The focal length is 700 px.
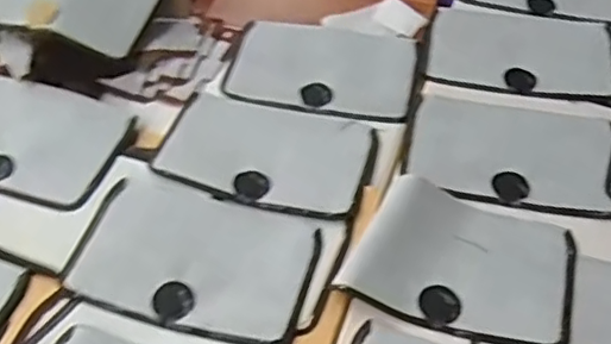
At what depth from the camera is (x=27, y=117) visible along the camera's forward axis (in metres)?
0.751

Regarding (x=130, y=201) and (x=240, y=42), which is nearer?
(x=130, y=201)

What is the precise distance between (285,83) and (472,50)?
0.225 m

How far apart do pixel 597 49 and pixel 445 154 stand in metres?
0.260

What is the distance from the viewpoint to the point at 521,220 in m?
0.675

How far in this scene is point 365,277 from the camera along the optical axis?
24.71 inches

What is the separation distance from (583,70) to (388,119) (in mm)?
233

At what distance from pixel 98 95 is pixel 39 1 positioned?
0.127m

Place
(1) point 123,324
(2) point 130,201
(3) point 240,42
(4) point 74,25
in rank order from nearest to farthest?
(1) point 123,324 < (2) point 130,201 < (4) point 74,25 < (3) point 240,42

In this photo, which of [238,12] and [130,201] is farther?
[238,12]

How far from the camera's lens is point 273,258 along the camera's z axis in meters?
0.656

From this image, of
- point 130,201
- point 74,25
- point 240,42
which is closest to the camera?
point 130,201

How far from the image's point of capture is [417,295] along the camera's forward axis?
2.049 feet

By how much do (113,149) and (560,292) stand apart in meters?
0.461

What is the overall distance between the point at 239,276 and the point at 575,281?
1.010 ft

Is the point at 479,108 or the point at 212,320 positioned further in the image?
the point at 479,108

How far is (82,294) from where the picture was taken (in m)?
0.626

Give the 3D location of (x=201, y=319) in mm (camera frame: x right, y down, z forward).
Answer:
(-92, 130, 614)

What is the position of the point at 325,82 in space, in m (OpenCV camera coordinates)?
(0.023, -0.103, 0.803)

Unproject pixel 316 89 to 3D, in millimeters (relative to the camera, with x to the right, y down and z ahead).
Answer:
(13, -93, 790)

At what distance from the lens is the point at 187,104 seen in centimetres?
78.5

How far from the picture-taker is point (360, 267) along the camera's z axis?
633 mm

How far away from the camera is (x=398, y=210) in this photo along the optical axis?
0.669 meters
